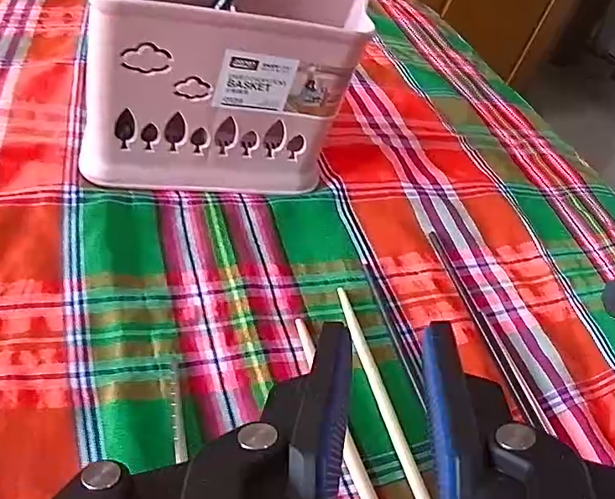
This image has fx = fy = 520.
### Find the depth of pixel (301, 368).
approx. 236 millimeters

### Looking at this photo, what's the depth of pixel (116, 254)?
approx. 246 millimeters

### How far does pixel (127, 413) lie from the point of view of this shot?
approx. 197 millimeters

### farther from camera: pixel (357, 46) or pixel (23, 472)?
pixel (357, 46)

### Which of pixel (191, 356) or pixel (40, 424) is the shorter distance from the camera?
pixel (40, 424)

